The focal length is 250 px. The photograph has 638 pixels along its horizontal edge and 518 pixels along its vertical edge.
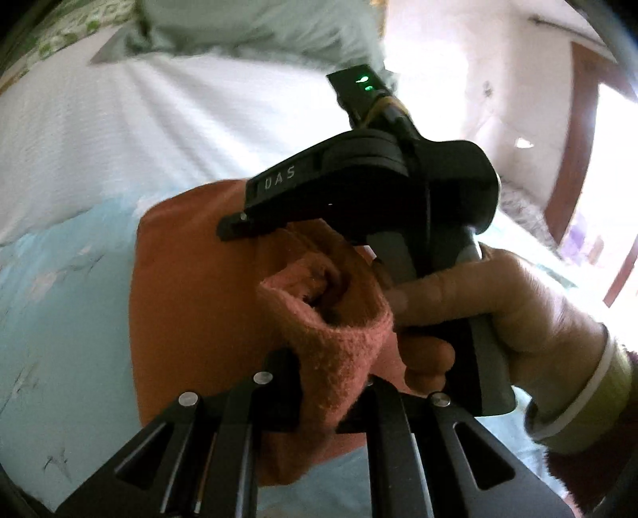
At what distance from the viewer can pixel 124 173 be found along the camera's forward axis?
1.132ft

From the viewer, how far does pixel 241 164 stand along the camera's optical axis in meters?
0.456

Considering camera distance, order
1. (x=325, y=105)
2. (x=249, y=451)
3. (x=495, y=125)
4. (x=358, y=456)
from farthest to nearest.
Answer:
(x=495, y=125) > (x=325, y=105) > (x=358, y=456) > (x=249, y=451)

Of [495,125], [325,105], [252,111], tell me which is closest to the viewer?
[252,111]

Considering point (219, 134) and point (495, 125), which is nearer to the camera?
point (219, 134)

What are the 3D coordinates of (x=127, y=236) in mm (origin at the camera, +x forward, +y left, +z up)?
(307, 296, 51)

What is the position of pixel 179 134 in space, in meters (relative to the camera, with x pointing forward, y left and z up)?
(0.362, 0.252, 0.250)

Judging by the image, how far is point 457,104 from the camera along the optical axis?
0.833 meters

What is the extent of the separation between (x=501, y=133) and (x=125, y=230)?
1884 millimetres

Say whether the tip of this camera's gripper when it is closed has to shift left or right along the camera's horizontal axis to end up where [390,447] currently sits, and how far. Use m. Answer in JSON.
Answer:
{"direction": "right", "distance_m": 0.019}

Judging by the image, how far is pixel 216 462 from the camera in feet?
0.136

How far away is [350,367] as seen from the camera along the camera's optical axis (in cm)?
6.8

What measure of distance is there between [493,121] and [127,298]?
1.792 m

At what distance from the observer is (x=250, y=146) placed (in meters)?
0.446

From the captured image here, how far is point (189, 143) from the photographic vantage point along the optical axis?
1.252ft

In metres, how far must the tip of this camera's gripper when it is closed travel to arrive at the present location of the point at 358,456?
0.110

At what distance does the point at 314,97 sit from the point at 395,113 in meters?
0.475

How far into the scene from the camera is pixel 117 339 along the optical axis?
7.65 inches

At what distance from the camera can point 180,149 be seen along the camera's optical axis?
379 millimetres

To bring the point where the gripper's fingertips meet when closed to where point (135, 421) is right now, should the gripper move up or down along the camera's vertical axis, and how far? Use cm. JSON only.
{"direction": "down", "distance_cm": 9.3}

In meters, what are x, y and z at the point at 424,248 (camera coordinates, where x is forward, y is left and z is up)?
(0.092, -0.044, 0.008)

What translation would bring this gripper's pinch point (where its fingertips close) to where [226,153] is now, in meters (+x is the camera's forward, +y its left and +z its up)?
(0.298, 0.173, 0.262)

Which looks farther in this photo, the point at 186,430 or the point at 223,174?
the point at 223,174

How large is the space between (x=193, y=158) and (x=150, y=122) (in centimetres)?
12.1

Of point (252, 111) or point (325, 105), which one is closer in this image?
point (252, 111)

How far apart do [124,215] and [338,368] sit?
448mm

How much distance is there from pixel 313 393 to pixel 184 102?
0.494m
